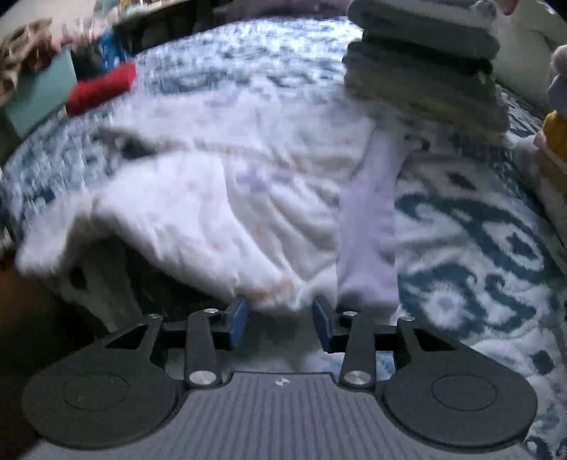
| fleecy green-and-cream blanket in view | Nope |
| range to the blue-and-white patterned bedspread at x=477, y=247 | 7.5in |
